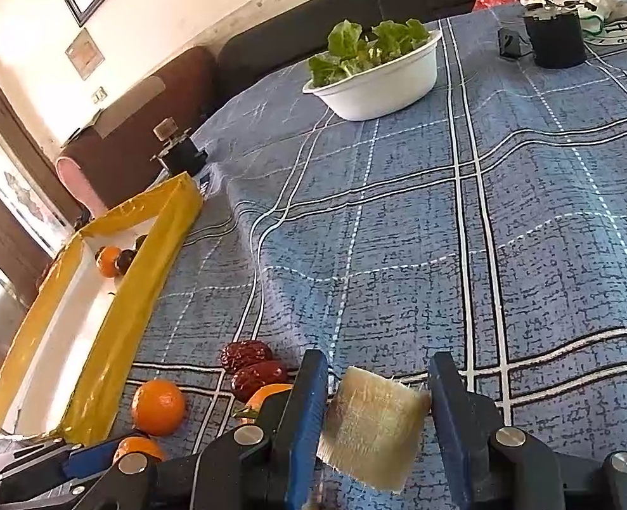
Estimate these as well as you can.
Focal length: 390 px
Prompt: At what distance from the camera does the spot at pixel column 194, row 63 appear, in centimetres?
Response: 173.8 cm

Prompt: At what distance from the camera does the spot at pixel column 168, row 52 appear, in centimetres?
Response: 192.0 cm

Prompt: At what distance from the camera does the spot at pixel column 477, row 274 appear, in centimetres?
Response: 18.3 cm

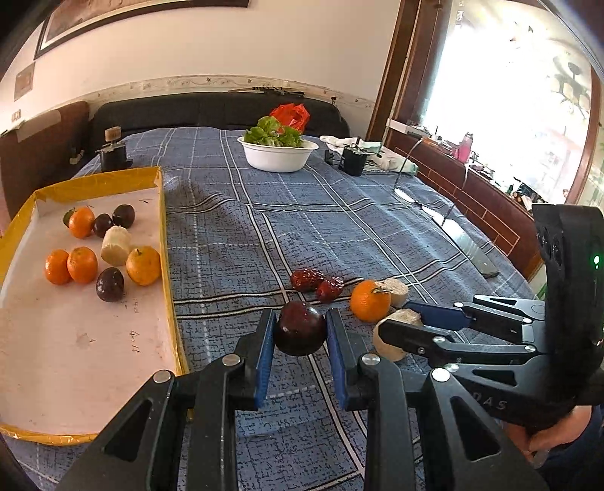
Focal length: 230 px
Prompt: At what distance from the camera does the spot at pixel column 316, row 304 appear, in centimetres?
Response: 20.1 cm

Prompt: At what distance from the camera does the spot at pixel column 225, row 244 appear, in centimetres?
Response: 23.5 cm

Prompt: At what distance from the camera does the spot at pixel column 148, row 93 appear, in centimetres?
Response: 108.1 cm

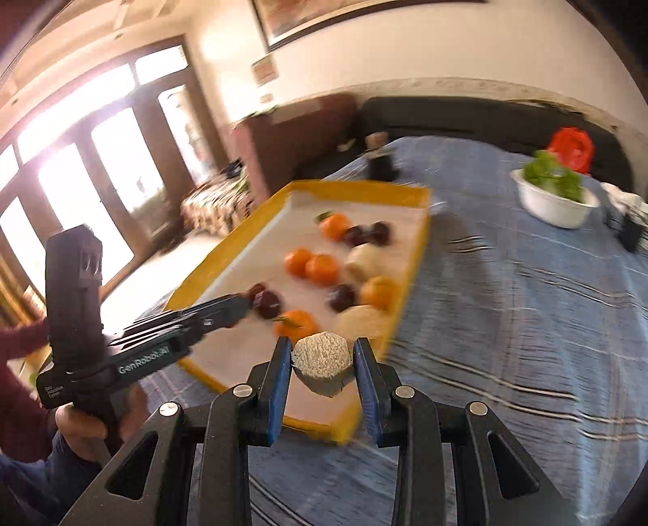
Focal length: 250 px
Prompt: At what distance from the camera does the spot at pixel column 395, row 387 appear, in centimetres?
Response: 8.3 cm

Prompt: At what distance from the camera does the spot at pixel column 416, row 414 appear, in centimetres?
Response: 6.5 cm

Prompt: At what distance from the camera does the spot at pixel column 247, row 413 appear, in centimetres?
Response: 7.1 cm

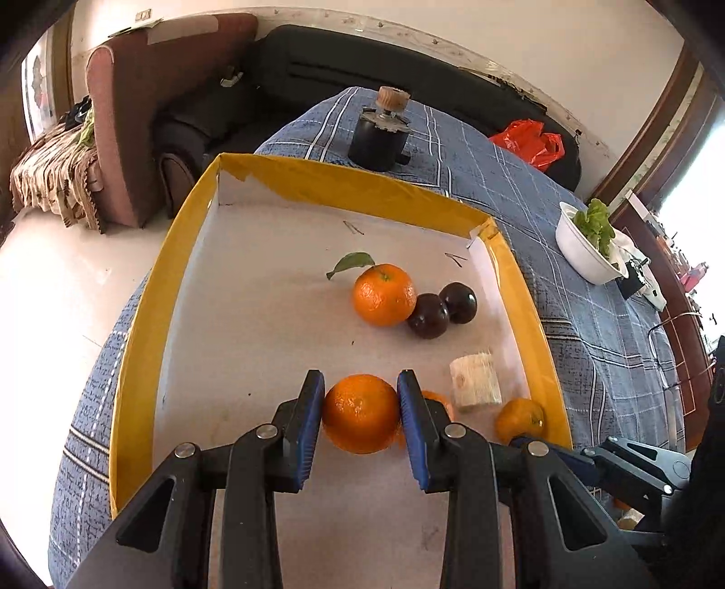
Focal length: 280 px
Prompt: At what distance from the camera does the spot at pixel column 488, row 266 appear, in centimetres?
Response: 22.5 cm

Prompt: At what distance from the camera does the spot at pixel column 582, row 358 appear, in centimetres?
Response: 20.5 cm

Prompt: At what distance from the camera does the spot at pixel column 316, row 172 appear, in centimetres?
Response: 18.3 cm

